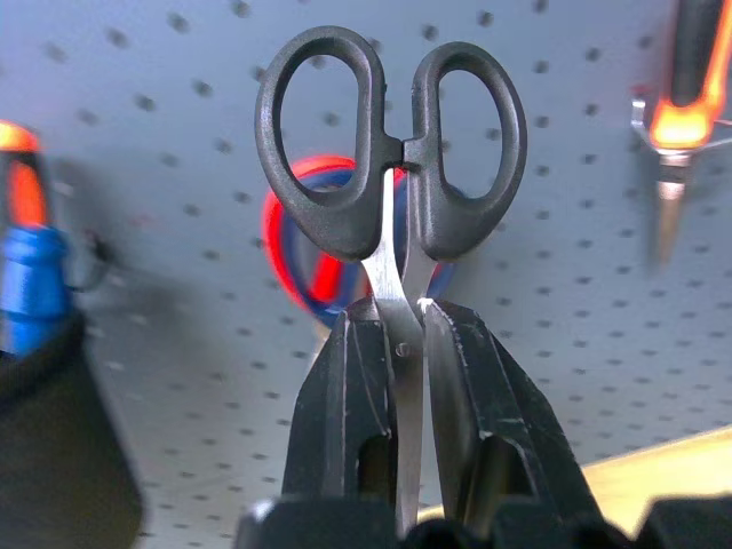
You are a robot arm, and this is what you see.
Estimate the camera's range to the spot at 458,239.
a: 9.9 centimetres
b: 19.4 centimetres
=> a
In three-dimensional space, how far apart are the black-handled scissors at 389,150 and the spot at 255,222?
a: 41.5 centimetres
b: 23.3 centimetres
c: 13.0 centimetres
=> c
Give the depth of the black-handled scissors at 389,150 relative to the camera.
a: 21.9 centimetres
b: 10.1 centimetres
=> b
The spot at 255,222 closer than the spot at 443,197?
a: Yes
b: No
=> b
